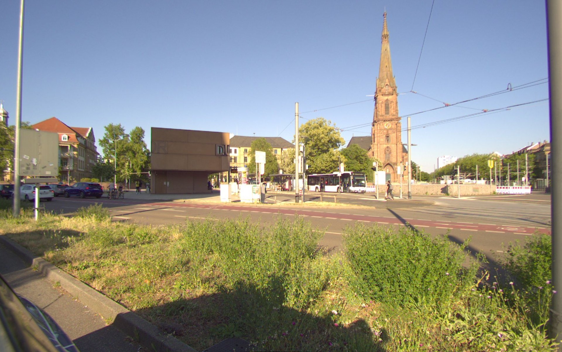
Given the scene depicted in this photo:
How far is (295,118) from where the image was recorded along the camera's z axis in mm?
21342

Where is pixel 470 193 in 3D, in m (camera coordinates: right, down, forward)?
(24.22, 2.27, 36.51)

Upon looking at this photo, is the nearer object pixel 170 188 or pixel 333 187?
pixel 170 188

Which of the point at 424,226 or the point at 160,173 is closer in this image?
the point at 424,226

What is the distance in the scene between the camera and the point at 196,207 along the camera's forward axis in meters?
18.4

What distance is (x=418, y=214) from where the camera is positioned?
1442 cm

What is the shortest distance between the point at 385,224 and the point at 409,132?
1814 centimetres

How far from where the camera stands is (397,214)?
46.1 feet

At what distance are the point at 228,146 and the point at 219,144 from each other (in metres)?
1.36

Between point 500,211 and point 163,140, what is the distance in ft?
103

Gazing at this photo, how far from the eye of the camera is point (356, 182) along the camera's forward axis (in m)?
39.5

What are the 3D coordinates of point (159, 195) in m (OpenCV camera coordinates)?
(-13.92, 2.42, 34.77)

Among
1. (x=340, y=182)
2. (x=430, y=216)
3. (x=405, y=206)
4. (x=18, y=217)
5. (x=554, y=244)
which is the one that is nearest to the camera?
(x=554, y=244)

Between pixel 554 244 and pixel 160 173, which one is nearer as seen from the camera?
pixel 554 244

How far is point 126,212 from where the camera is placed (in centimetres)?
1565

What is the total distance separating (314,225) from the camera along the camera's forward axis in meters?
10.5

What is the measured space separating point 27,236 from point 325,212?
11.4 m

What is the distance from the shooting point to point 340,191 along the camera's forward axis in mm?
39651

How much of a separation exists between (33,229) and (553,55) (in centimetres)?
1128

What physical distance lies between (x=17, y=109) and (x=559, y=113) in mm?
16192

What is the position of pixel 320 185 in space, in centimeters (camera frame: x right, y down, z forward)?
(682, 159, 4502)

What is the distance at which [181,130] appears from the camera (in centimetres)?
3443

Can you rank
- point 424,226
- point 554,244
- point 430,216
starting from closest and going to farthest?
1. point 554,244
2. point 424,226
3. point 430,216
